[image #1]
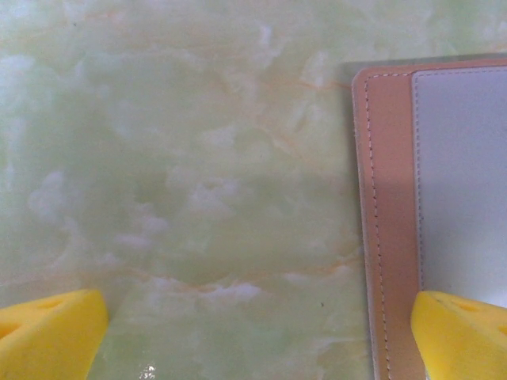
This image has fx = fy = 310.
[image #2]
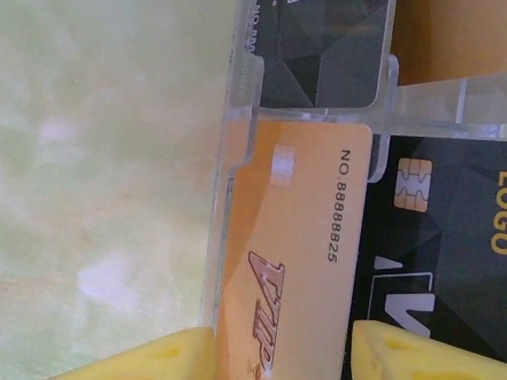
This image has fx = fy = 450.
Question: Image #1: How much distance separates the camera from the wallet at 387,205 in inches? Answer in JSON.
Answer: {"estimate_in": 3.7}

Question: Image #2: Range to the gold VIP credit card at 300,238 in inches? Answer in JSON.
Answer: {"estimate_in": 4.1}

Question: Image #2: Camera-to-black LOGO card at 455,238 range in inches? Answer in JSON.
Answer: {"estimate_in": 3.4}

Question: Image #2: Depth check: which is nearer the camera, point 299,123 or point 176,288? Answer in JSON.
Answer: {"estimate": "point 299,123"}

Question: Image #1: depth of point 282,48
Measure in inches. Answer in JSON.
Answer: {"estimate_in": 3.9}

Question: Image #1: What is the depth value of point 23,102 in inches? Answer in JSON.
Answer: {"estimate_in": 3.8}

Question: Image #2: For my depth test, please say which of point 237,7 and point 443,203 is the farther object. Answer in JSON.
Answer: {"estimate": "point 237,7"}

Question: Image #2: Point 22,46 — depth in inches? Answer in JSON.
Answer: {"estimate_in": 5.1}

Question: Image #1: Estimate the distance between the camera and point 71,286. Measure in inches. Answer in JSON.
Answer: {"estimate_in": 3.7}

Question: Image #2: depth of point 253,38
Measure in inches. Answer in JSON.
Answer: {"estimate_in": 4.9}

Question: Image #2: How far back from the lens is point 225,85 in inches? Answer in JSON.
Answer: {"estimate_in": 5.4}

